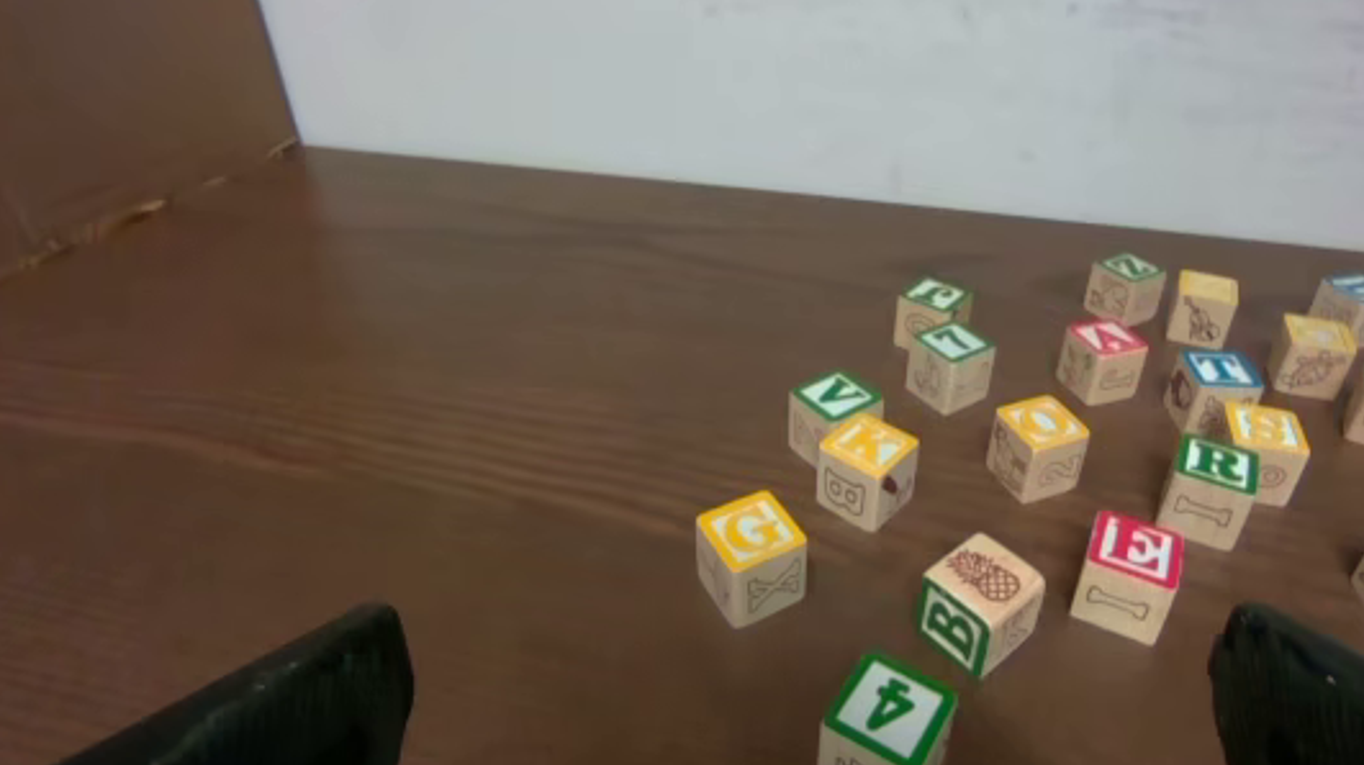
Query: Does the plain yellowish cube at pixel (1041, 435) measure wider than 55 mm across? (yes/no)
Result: No
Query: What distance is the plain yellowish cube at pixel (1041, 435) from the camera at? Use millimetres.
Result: 340 mm
